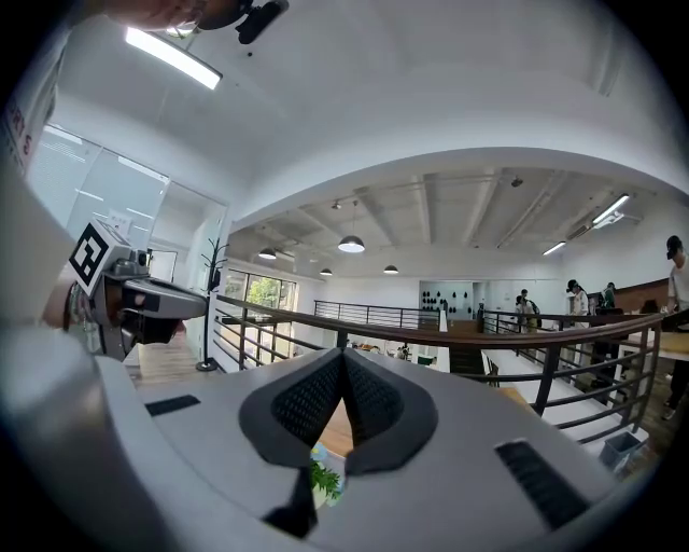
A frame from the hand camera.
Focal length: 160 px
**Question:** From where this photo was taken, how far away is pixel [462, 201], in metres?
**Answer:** 3.32 meters.

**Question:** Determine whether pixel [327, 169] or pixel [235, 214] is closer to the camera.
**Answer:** Pixel [327, 169].

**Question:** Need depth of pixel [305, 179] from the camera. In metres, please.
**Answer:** 1.44 meters.

